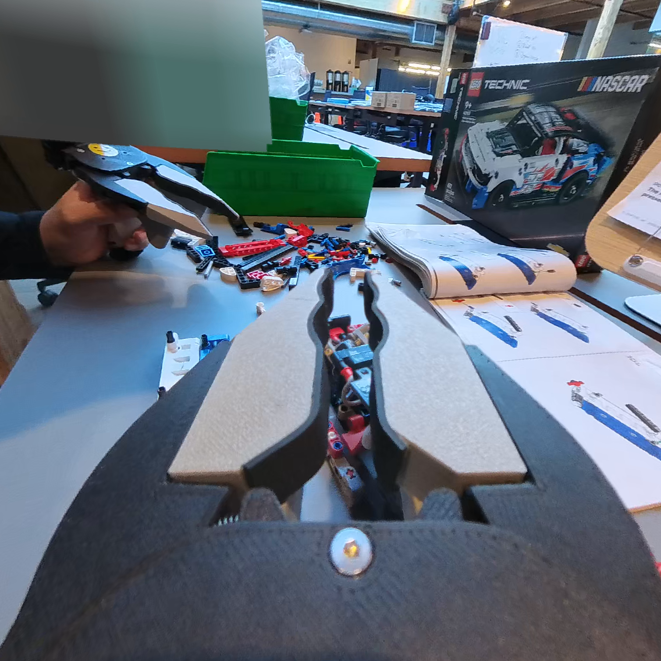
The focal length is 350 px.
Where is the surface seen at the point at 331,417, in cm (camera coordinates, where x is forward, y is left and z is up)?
(23.8, -0.1, -5.6)

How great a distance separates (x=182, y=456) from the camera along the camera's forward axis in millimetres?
70

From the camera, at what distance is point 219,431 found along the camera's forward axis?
7.4 cm

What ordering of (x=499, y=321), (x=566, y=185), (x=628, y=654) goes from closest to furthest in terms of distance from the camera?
1. (x=628, y=654)
2. (x=499, y=321)
3. (x=566, y=185)

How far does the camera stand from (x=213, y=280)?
41.4 cm

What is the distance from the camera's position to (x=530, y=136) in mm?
533

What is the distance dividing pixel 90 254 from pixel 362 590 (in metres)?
0.473

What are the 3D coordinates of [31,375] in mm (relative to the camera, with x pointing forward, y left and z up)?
(276, 219, -32)

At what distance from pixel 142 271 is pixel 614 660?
470 mm

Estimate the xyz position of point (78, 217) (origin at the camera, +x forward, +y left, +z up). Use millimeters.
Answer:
(371, 258, 118)

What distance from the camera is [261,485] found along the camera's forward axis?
2.65 inches

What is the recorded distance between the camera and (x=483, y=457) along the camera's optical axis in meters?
0.067

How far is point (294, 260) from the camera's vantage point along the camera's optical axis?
0.453 meters

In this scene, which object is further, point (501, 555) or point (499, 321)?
point (499, 321)

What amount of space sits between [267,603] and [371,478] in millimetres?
162

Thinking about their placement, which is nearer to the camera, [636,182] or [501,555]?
[501,555]

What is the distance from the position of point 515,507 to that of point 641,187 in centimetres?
47.1

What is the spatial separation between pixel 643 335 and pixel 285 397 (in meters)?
0.449

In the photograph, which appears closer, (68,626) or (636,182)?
(68,626)

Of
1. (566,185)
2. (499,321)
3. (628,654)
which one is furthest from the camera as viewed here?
(566,185)

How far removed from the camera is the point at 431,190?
2.695 feet

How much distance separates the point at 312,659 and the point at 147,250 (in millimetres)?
512

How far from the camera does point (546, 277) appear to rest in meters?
0.408
